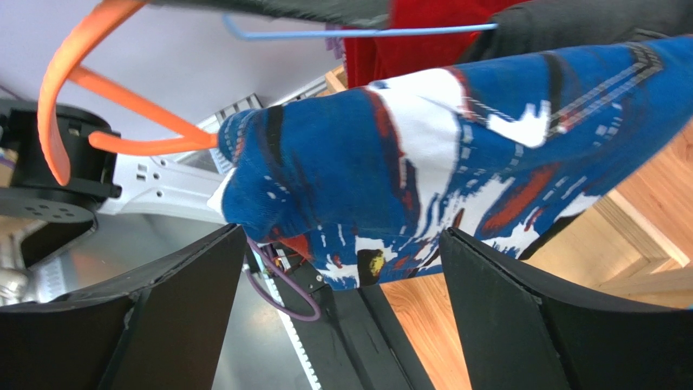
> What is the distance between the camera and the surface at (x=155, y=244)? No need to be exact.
64 cm
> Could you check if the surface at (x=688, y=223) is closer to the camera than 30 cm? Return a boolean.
false
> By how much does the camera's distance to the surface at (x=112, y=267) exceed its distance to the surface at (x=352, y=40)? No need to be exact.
27 cm
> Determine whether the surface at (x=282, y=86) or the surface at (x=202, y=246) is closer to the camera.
the surface at (x=202, y=246)
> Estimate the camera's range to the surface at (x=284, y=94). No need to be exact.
75 cm
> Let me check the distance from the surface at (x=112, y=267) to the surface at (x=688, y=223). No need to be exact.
96 cm
